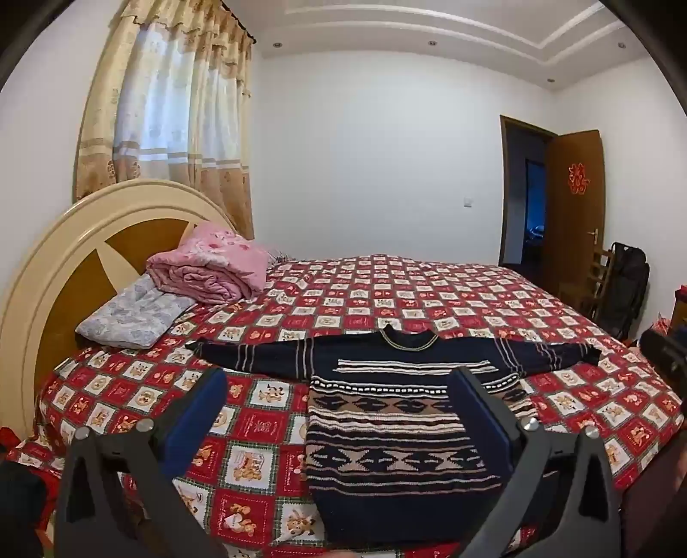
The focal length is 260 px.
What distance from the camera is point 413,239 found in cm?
239.8

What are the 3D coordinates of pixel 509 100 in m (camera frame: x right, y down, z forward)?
(1.882, -2.090, 1.789)

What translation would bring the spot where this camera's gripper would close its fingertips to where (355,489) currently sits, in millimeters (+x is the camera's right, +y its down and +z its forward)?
(28, 240, 161)

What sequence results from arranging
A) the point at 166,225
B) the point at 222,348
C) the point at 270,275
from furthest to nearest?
the point at 270,275 > the point at 166,225 > the point at 222,348

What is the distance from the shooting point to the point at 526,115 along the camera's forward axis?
71.47 inches

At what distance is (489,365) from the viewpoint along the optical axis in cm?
54.5

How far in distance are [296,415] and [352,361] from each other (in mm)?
205

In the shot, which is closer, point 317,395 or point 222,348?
point 317,395

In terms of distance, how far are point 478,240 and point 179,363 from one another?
2675 mm

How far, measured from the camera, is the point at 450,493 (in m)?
0.264

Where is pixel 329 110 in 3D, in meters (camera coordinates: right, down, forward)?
(-0.060, -1.709, 2.029)

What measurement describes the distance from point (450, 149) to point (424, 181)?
0.461 metres

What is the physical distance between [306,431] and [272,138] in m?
2.473

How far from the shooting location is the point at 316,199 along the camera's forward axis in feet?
7.564

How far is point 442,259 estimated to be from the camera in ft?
8.012

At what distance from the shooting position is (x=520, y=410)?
1.259 ft

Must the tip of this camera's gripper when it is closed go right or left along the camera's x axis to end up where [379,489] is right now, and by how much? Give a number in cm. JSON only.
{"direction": "right", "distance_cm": 6.2}

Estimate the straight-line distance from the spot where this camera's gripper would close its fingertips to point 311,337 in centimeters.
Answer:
61.4

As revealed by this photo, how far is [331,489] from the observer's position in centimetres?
28.1

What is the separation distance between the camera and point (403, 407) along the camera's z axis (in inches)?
17.67

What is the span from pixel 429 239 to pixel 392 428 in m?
2.275

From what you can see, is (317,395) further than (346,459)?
Yes

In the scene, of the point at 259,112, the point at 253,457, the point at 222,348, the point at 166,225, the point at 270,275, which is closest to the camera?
the point at 253,457

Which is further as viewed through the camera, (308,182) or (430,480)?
(308,182)

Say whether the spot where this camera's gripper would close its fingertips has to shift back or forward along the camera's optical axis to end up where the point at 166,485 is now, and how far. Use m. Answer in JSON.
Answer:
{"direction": "back", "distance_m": 0.087}

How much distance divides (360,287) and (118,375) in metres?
0.981

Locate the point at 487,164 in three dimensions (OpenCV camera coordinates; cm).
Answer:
(153.6, -129.6, 210.2)
